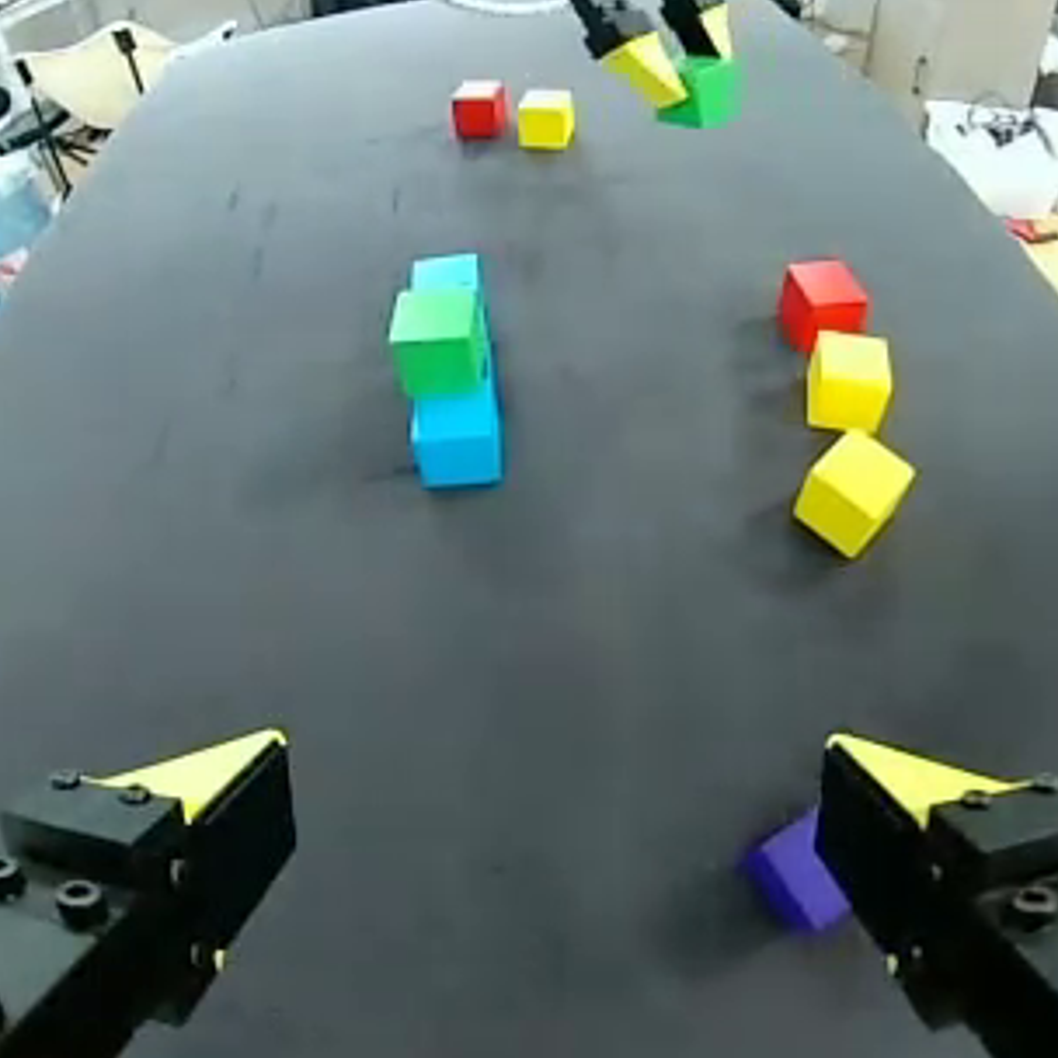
Operator: open gripper how much for the green cube @ <436, 332>?
a) 0.05 m
b) 0.03 m
c) 0.02 m
Robot: b
Operator: Which is farther away in this picture, the gripped yellow cube @ <544, 113> or the purple cube @ <784, 864>?
a) the purple cube
b) the gripped yellow cube
Robot: b
Operator: Can you tell how far the green cube @ <436, 332> is from the camera?
a) 0.64 m
b) 0.26 m
c) 0.41 m
Robot: b
